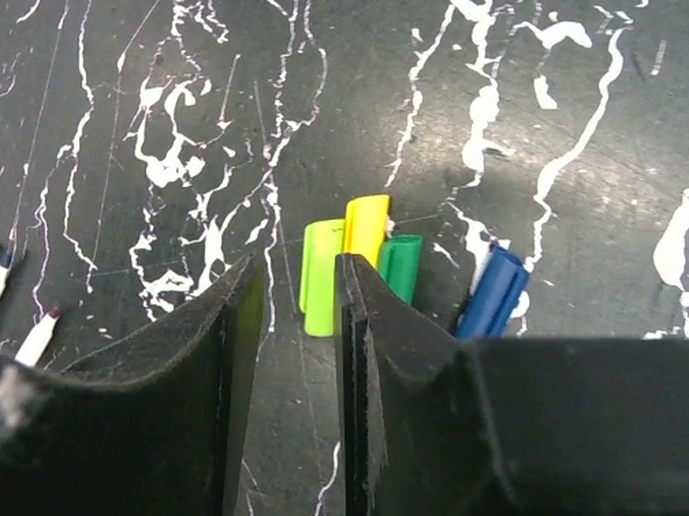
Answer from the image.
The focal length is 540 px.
Going sideways from the left border of the picture to the blue-ended pen @ 494,301, would the path cross the yellow-ended pen @ 367,219's horizontal position?
=> yes
To line the yellow-ended pen @ 367,219 up horizontally with the blue-ended pen @ 494,301 in the image, which way should it slide, right or left?
=> right
